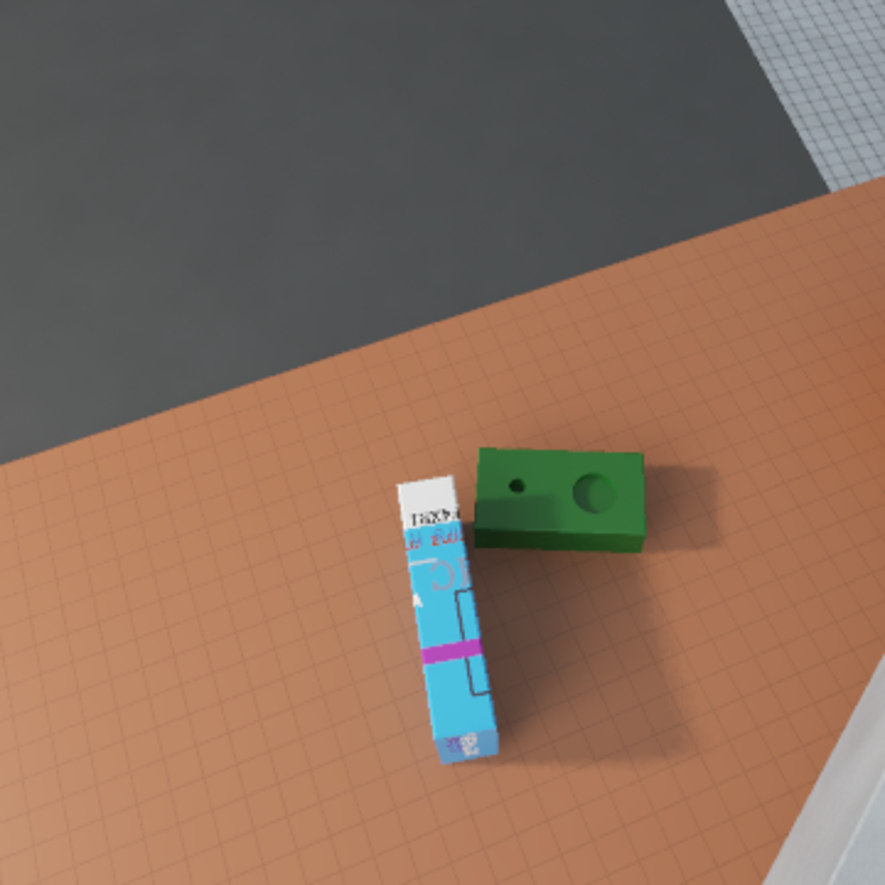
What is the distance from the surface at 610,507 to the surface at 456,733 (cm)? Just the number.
10.4
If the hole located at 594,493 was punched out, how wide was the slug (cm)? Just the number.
1.6
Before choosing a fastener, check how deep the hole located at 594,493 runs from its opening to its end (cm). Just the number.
0.4
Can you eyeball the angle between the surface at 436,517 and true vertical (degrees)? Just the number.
90
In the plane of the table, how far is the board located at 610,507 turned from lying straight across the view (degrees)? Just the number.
4
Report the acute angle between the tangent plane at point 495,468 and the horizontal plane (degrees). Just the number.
0
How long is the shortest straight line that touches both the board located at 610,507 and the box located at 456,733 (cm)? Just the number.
0.5
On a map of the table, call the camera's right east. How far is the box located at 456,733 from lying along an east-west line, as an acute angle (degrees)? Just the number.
81
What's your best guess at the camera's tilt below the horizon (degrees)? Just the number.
61
